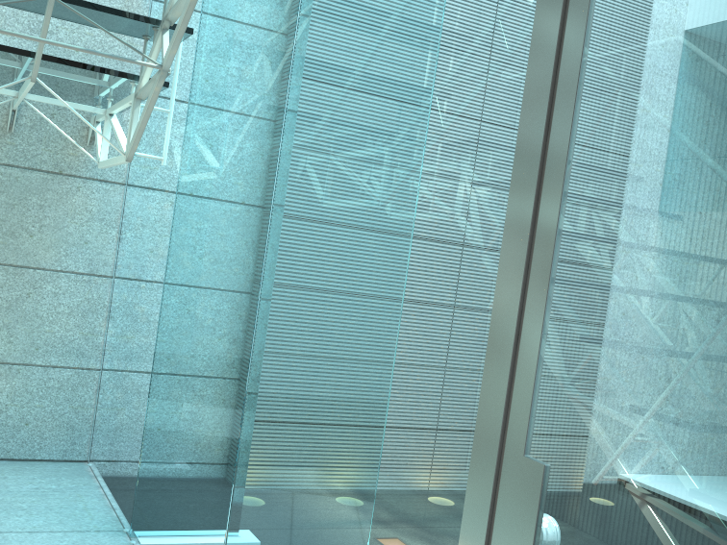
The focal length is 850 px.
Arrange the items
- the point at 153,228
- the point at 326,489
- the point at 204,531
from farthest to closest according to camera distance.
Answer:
the point at 153,228 > the point at 204,531 > the point at 326,489

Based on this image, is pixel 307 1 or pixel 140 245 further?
pixel 140 245

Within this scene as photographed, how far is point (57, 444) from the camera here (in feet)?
11.9

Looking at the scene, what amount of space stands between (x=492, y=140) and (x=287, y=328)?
29.9 inches

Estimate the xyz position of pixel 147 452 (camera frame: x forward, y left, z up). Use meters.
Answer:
(2.75, 0.70, -0.58)

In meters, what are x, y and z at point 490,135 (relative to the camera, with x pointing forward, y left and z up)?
(1.21, -0.18, 0.19)

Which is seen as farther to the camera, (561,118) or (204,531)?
(204,531)

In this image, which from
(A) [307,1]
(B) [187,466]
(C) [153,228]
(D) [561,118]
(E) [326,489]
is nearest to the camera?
(D) [561,118]

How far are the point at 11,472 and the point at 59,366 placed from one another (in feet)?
1.54

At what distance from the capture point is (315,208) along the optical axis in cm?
175

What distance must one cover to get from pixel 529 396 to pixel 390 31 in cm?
78

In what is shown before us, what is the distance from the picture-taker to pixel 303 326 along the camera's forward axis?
1.73 meters

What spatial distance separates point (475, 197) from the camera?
1.22 m

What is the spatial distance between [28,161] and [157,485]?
160 centimetres

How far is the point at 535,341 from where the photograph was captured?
1.05 metres

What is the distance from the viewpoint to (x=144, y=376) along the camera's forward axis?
2.92 metres

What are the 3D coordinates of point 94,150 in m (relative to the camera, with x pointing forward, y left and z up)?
(3.60, 1.14, 0.52)

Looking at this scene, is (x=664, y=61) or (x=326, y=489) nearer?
(x=664, y=61)

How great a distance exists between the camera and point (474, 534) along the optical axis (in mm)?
1107

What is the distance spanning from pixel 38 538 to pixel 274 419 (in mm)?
1354

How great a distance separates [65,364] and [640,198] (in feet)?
10.3

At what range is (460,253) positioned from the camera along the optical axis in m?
1.24

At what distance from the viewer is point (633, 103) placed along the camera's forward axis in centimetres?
96
